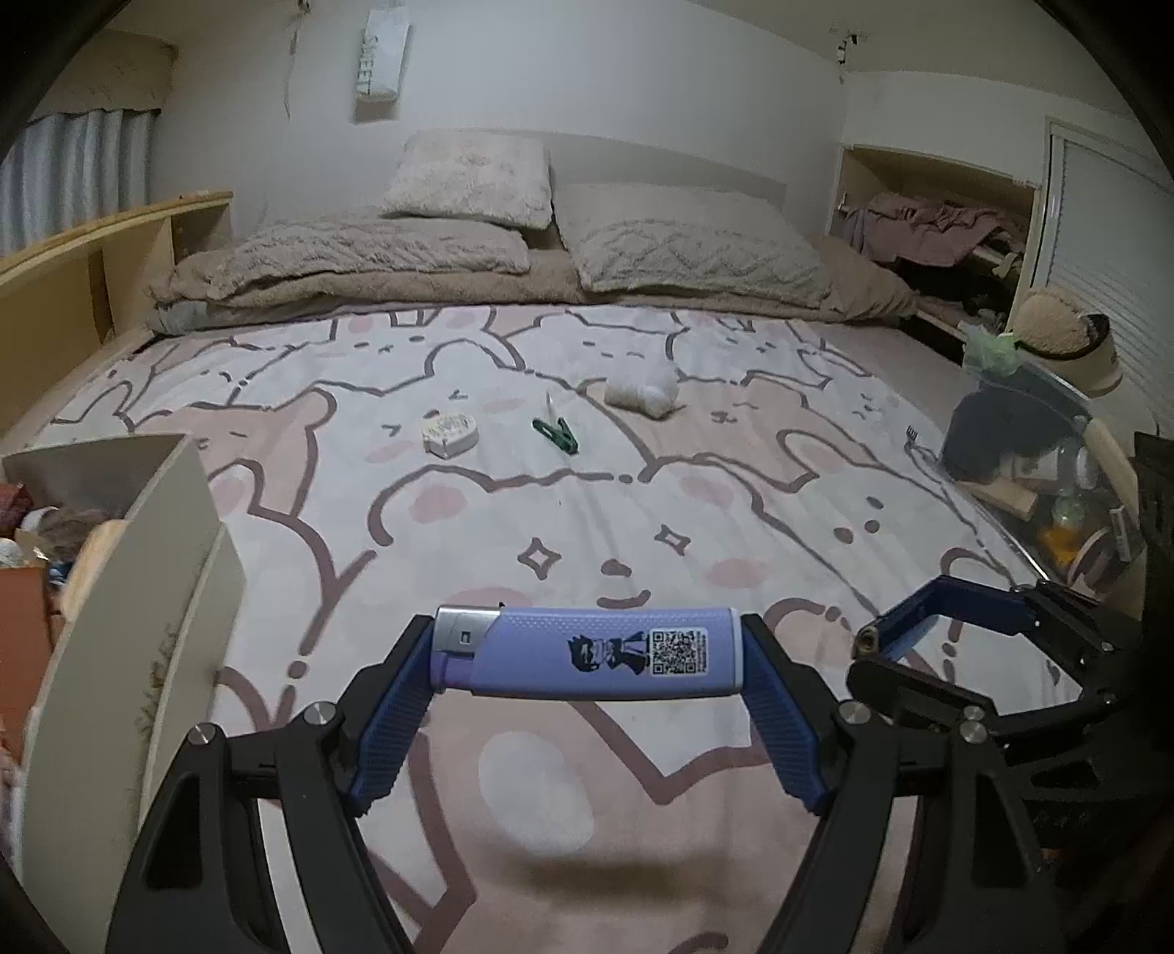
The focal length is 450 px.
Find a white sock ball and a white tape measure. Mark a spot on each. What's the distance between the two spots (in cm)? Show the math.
White sock ball: at (642, 388), depth ≈ 47.0 cm
White tape measure: at (450, 432), depth ≈ 38.7 cm
Gap across the image ≈ 19.1 cm
Depth gap = 47.0 - 38.7 = 8.3 cm
Distance = √(gap across the image² + depth gap²) = √(19.1² + 8.3²) = 20.8 cm
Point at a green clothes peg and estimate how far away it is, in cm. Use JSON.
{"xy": [557, 434], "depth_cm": 40.6}
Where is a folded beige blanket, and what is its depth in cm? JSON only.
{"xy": [352, 271], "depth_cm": 69.0}
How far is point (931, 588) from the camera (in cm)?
15.5
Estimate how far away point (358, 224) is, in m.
0.718
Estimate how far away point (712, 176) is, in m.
1.093
